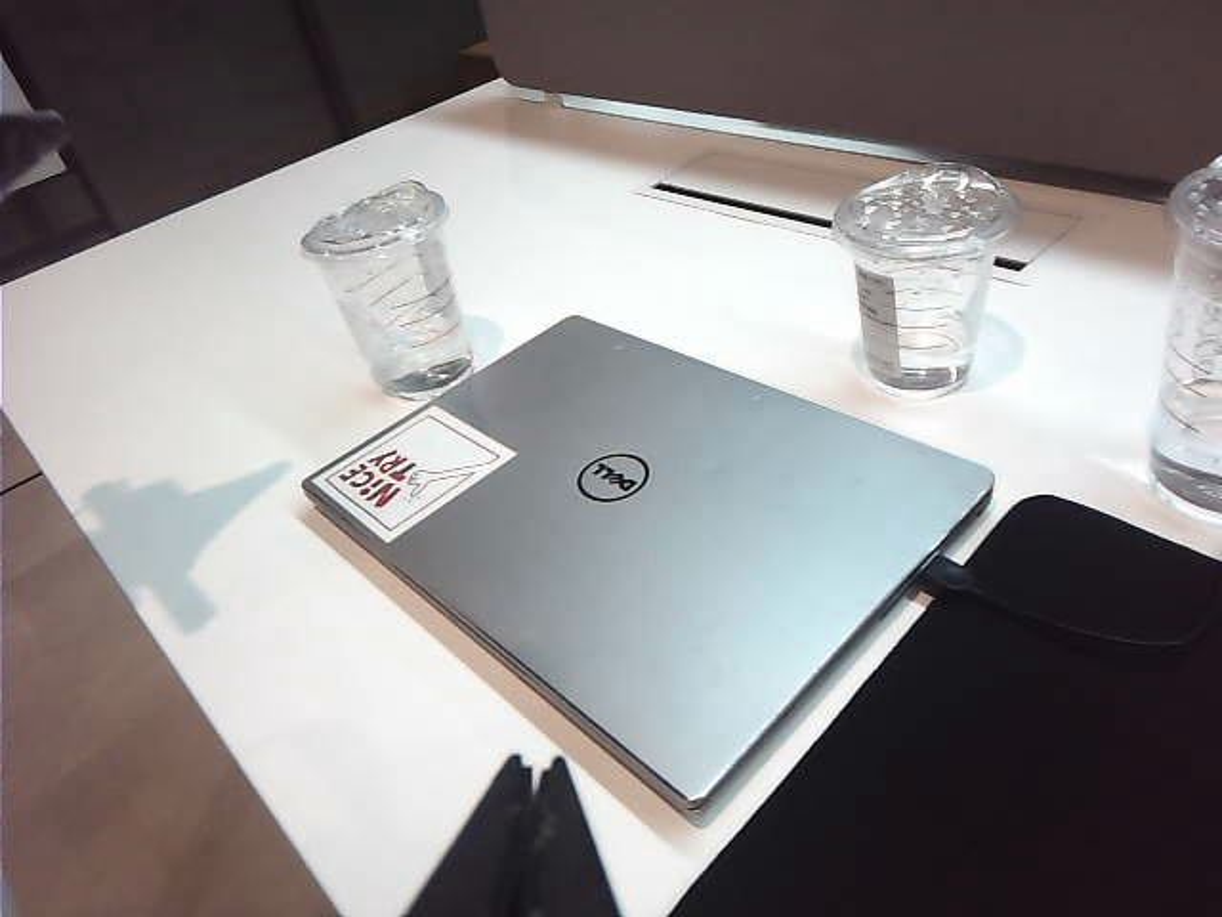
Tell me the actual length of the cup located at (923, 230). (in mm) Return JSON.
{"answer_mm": 126}
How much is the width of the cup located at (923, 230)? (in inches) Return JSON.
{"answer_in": 3.1}
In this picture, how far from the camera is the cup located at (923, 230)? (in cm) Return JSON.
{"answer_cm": 45.6}
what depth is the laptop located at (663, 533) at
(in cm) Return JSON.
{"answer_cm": 43.6}
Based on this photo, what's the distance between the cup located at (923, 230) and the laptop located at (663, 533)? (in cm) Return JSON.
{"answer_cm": 20.9}
